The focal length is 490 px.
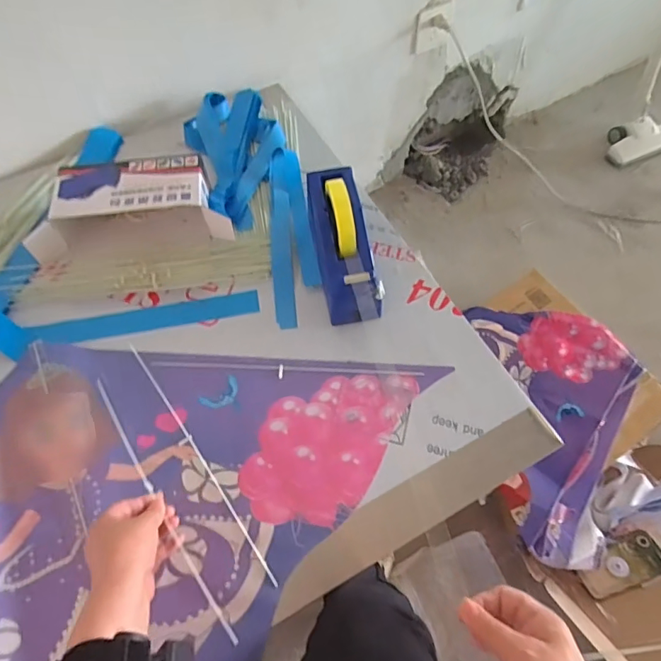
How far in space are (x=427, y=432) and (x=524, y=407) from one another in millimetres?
131

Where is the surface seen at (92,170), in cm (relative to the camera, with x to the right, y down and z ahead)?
(-34.8, -23.3, 71.8)

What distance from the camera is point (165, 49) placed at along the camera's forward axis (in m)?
0.862

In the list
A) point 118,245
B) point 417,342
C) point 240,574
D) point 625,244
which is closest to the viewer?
point 240,574

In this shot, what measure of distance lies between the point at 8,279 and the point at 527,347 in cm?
90.6

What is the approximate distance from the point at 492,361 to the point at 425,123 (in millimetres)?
865

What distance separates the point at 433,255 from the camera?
121.8 cm

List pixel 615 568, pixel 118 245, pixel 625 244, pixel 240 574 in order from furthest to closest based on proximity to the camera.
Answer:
pixel 625 244, pixel 615 568, pixel 118 245, pixel 240 574

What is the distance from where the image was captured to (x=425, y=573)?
36.14 inches

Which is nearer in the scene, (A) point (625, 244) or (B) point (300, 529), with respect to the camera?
(B) point (300, 529)

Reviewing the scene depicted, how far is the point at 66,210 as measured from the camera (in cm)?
67.3

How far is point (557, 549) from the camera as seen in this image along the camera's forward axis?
2.735 feet

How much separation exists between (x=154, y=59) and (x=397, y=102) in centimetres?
54.8

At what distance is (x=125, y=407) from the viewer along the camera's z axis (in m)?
0.616

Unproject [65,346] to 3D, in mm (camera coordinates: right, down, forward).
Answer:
(-353, 21, 655)

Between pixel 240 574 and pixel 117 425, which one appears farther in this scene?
pixel 117 425

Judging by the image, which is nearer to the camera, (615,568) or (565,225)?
(615,568)

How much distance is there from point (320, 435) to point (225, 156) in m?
0.494

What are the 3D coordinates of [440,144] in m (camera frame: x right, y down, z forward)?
(0.331, -0.560, 1.476)

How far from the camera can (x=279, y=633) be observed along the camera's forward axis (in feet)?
2.856

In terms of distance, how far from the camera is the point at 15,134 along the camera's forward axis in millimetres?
859

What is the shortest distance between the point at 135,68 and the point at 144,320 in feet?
1.582

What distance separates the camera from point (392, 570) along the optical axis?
91.4 cm
